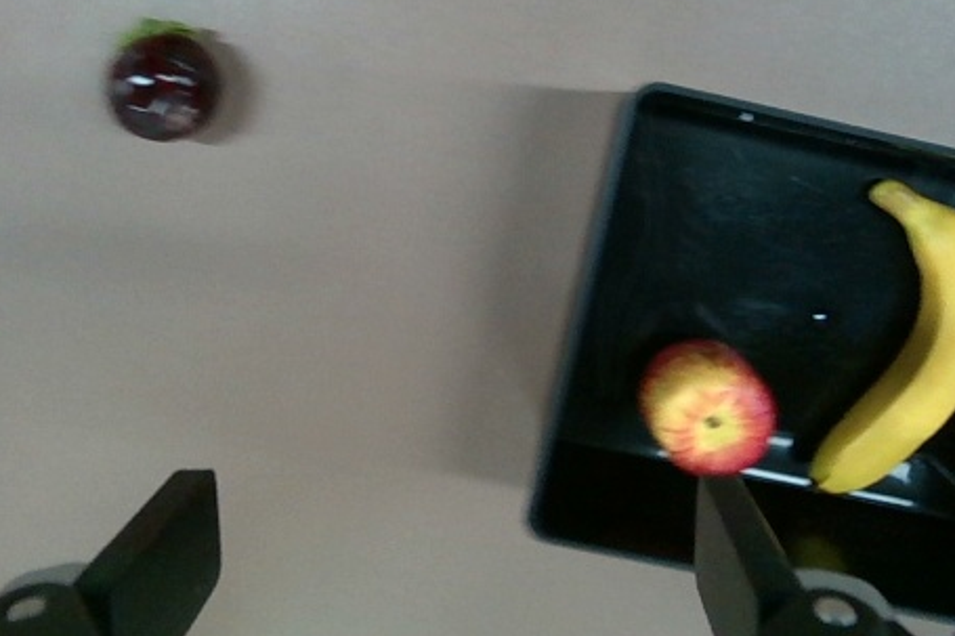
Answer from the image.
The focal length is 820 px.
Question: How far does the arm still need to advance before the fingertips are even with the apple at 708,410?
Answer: 27.1 centimeters.

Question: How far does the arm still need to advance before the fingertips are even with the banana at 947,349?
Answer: 29.2 centimeters.

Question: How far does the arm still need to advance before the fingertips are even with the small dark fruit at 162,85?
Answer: 27.4 centimeters.

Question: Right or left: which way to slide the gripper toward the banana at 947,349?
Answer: Right.

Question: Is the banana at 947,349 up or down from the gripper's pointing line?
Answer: Down.

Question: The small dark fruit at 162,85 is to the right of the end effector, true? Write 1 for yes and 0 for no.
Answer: 0

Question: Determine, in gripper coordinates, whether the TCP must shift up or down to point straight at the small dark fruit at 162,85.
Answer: Up.

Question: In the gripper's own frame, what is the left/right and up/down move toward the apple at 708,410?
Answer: Right by 11.8 centimeters, down by 7.0 centimeters.

